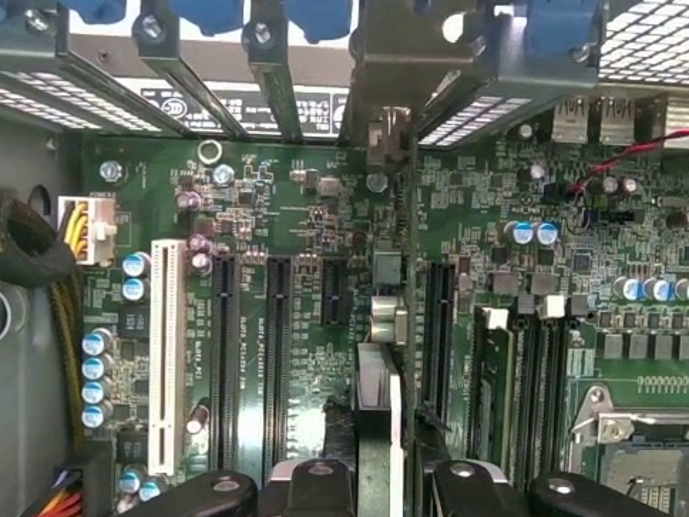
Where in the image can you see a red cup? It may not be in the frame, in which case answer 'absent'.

absent

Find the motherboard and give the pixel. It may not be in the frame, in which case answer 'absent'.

(258,208)

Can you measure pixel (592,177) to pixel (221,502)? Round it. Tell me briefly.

The distance from pixel (592,177) to pixel (221,502) is 18cm.

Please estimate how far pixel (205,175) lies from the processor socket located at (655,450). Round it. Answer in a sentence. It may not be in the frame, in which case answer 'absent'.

The estimated distance from the processor socket located at (655,450) to pixel (205,175) is 21cm.

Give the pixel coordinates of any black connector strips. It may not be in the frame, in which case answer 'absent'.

(278,346)

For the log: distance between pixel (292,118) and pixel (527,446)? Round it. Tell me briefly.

The Euclidean distance from pixel (292,118) to pixel (527,446) measures 16cm.

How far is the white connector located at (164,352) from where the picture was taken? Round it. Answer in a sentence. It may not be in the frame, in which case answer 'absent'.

The scene depth at the white connector located at (164,352) is 21cm.

